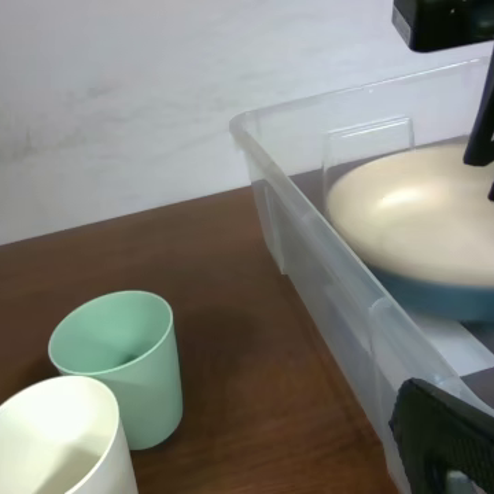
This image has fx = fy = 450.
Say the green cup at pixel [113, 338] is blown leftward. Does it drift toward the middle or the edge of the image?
the edge
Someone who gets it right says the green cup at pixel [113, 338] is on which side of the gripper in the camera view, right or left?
left
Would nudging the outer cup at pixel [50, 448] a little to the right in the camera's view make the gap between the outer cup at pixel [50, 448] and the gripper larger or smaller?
smaller
